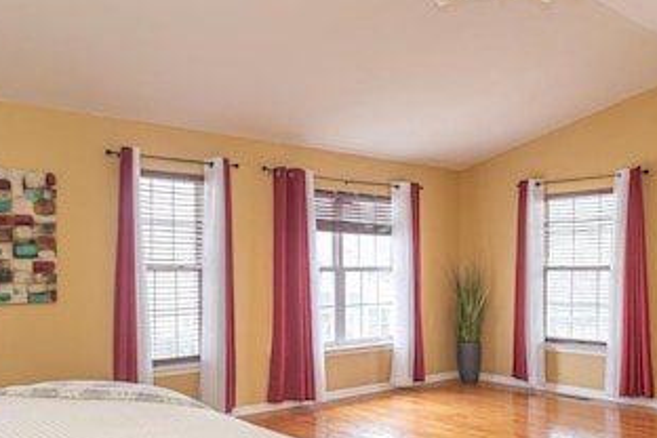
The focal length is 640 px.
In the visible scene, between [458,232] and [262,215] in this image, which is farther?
[458,232]

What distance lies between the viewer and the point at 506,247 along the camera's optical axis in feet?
22.6

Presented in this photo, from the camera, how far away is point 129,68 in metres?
3.87

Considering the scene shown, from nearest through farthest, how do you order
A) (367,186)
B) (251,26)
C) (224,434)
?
(224,434)
(251,26)
(367,186)

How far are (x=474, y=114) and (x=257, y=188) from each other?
1977 mm

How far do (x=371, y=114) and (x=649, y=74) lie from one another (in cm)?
230

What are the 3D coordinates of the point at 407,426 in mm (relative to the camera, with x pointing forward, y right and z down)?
(4909, 585, 1600)

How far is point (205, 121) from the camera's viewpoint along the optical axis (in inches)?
190

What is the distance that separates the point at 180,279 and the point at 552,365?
3800 mm

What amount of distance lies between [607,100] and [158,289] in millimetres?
4251

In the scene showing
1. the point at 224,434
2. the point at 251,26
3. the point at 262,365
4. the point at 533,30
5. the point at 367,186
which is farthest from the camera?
the point at 367,186

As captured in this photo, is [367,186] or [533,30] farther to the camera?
[367,186]

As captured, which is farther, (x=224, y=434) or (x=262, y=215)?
(x=262, y=215)

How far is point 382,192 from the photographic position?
652 centimetres

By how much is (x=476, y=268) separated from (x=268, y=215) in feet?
9.03

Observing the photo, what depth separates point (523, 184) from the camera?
21.7ft

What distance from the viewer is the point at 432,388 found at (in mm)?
6488

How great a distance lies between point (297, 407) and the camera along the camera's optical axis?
543 cm

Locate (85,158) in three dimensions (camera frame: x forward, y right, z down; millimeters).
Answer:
(4292, -1709, -419)

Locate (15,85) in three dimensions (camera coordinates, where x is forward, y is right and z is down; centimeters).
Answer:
(378, -194, -83)

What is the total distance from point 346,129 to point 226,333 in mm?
2032

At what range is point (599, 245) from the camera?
20.5 ft

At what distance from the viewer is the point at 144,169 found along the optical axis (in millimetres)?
4629
